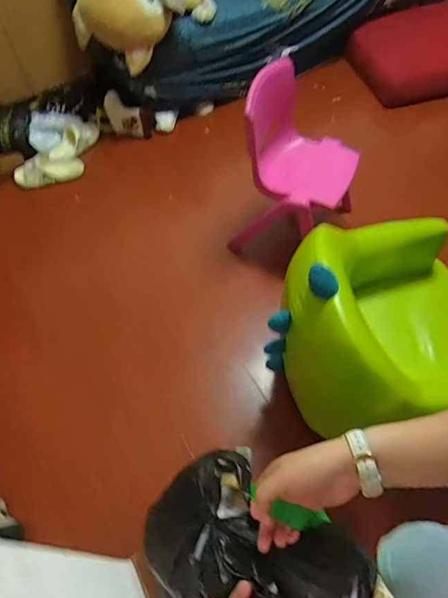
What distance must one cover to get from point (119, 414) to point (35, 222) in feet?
2.821

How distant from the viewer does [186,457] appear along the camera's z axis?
45.02 inches

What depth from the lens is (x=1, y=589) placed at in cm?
40.5

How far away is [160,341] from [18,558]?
90.6cm

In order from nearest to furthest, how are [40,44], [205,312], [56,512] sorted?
[56,512]
[205,312]
[40,44]

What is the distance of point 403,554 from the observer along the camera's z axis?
603mm

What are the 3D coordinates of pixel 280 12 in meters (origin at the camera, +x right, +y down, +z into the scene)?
(0.230, -1.154, 1.793)

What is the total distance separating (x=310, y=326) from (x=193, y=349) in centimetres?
55.1

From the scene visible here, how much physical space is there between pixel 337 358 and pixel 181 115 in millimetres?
1462

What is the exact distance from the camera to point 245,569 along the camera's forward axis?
41.6 centimetres

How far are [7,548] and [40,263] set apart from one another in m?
1.227

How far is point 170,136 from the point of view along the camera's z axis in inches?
74.37

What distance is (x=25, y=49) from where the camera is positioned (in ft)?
5.995

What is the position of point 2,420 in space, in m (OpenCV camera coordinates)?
(-0.631, 0.348, 1.194)

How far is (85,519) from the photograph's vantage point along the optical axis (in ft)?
3.374

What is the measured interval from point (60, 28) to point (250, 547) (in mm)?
2056

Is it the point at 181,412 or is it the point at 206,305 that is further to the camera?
the point at 206,305

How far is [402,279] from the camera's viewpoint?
1.250 m

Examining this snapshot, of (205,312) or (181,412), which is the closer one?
(181,412)

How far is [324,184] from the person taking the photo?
150.0 centimetres

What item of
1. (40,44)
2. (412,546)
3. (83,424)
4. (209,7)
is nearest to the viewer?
(412,546)

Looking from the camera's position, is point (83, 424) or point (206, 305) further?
point (206, 305)

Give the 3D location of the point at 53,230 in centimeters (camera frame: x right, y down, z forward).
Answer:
(-64.0, -25.3, 161.3)
